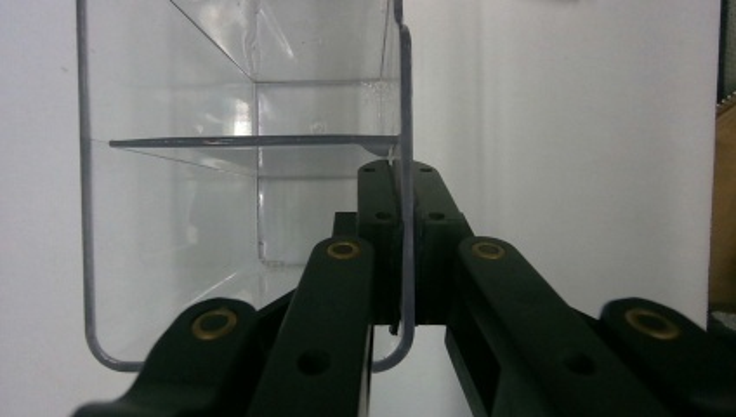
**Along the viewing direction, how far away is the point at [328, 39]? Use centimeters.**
about 17.0 cm

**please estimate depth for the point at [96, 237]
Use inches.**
about 3.7 in

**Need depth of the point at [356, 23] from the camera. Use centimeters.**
about 16.9 cm

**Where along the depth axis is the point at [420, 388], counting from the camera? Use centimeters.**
about 17.4 cm

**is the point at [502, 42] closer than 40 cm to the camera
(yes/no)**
yes

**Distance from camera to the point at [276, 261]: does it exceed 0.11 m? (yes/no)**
yes

